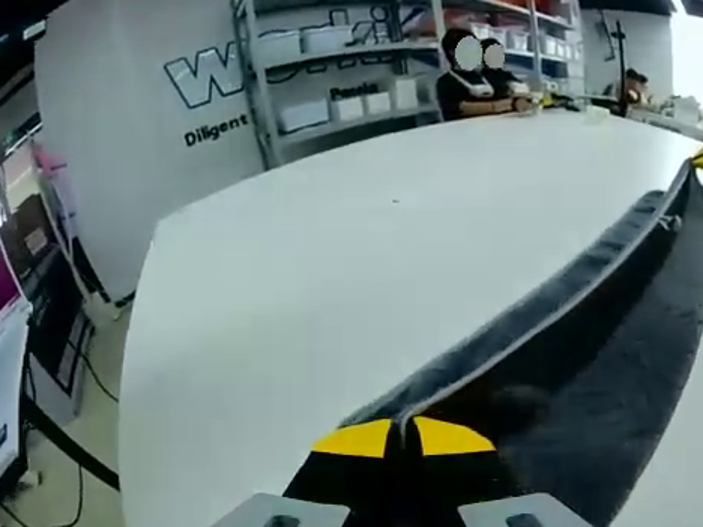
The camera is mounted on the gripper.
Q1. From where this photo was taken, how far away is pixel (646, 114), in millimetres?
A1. 1902 millimetres

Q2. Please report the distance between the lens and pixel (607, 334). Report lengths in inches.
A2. 8.1 inches

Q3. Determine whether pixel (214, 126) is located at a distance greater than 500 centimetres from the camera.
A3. no

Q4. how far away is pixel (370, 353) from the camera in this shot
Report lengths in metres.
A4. 0.267 metres

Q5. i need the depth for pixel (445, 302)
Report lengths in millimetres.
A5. 300 millimetres

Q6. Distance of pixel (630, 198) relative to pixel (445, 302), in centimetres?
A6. 44.7 centimetres

